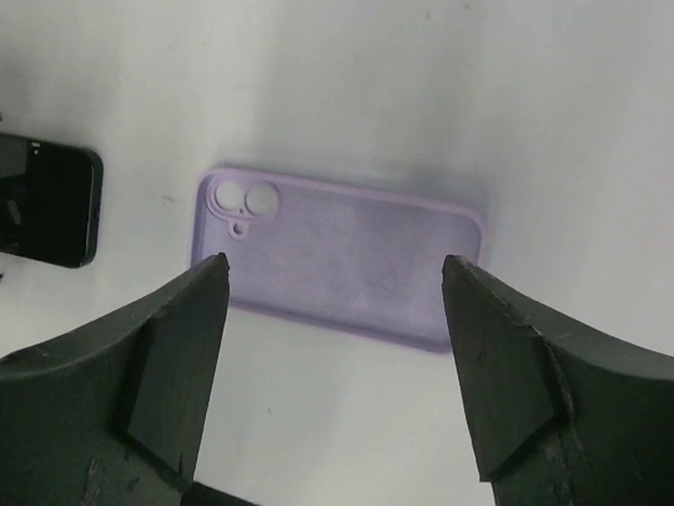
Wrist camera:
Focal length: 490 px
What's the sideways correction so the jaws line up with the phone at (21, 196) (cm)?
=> Left 18.7 cm
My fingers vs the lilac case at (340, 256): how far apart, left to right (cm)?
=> Right 0.2 cm
